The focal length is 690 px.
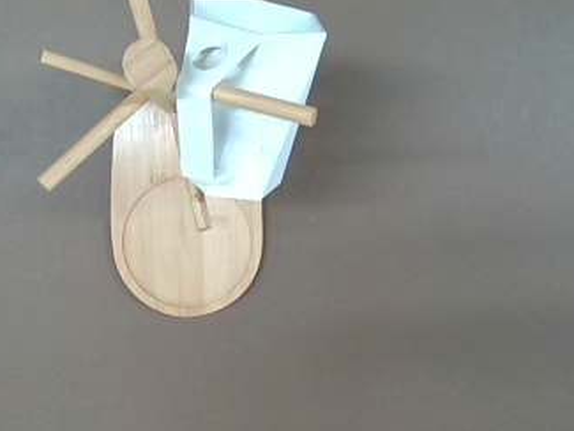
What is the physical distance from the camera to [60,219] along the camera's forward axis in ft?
2.052

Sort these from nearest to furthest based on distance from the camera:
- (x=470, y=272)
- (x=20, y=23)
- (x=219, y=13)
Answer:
(x=219, y=13)
(x=20, y=23)
(x=470, y=272)

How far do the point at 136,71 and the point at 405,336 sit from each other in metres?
0.406

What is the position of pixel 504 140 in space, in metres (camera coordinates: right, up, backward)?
(0.198, 0.067, -0.650)

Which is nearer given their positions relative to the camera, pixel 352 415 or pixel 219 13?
pixel 219 13

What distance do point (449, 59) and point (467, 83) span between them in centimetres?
2.8

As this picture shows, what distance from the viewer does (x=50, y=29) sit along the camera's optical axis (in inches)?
24.16

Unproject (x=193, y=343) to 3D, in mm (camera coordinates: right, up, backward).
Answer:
(-90, -123, -642)

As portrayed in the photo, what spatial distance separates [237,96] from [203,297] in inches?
11.93

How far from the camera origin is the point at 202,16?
15.58 inches

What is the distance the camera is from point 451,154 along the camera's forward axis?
647 millimetres

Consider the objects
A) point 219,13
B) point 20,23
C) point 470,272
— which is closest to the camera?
point 219,13

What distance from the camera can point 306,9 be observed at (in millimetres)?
628

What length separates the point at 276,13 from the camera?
415 mm

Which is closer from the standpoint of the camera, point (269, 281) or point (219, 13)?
point (219, 13)

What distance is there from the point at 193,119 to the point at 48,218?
12.04 inches

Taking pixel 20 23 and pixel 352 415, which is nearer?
pixel 20 23

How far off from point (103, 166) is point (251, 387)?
0.251 m

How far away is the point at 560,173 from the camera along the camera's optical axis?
0.656 meters

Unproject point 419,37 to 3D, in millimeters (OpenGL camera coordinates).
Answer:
(117, 157, -638)

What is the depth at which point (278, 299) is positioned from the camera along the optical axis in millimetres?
644

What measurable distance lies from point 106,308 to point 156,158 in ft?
0.490

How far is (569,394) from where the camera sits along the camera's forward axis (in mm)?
672
